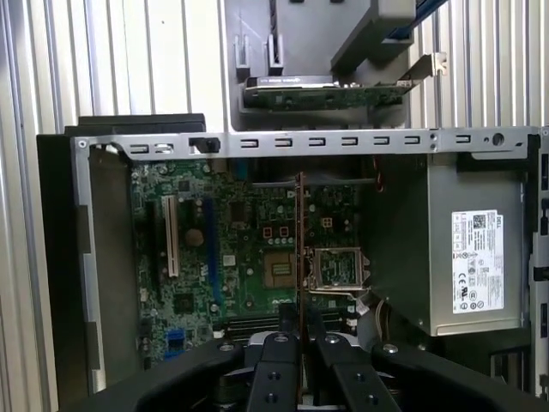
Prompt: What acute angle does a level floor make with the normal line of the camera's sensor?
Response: approx. 83°

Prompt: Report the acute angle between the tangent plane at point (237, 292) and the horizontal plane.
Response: approx. 1°

